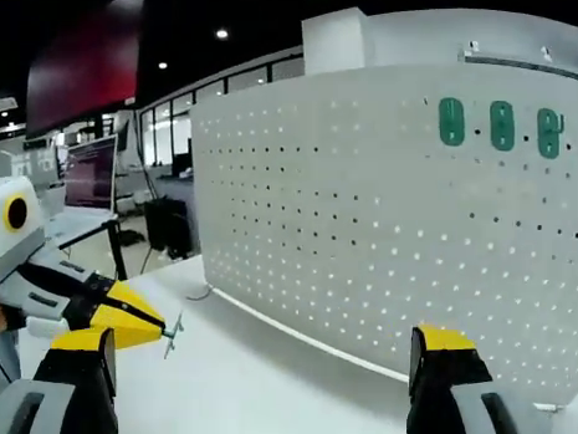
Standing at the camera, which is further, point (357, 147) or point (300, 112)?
point (300, 112)

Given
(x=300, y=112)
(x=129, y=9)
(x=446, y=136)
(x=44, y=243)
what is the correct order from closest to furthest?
(x=44, y=243), (x=446, y=136), (x=300, y=112), (x=129, y=9)

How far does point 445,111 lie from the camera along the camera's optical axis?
198 mm

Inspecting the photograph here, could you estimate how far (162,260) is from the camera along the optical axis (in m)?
2.347

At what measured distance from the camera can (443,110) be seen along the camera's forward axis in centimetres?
19.9

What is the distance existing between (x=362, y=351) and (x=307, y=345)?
0.294 feet

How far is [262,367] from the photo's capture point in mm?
321

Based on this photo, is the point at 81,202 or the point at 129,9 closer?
the point at 129,9

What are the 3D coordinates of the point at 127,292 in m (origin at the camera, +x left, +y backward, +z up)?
(0.116, -0.160, -0.057)

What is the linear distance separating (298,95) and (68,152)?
92.4 cm

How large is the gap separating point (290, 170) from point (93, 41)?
0.686 metres

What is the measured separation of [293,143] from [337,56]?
8.415 feet

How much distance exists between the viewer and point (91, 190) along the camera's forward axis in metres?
0.652

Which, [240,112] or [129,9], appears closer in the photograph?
[240,112]

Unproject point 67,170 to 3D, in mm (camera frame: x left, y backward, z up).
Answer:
(806, -701, 166)

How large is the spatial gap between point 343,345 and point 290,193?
0.223 meters

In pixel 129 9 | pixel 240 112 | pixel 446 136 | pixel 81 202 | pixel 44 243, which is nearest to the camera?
pixel 44 243

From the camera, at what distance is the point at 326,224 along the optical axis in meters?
0.312

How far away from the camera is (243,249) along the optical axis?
421mm

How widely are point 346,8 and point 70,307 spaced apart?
339.7cm

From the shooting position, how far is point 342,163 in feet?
0.921

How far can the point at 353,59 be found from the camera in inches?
87.10

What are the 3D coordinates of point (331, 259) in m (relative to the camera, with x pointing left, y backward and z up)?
(-0.052, -0.318, -0.052)
